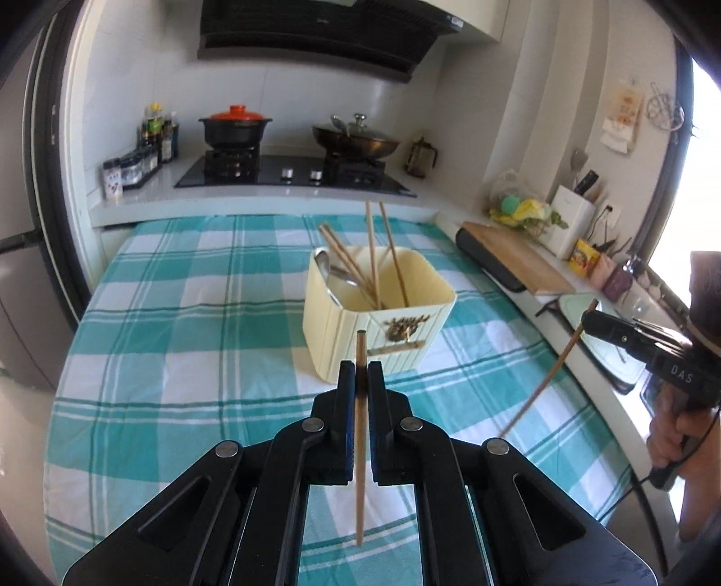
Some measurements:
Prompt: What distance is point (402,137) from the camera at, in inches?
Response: About 46.4 in.

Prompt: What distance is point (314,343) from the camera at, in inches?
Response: About 13.7 in.

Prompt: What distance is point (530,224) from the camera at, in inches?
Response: About 33.2 in.

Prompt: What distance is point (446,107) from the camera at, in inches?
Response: About 39.3 in.

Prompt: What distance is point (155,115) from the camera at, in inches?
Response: About 26.3 in.

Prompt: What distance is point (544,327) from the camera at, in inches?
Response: About 19.5 in.

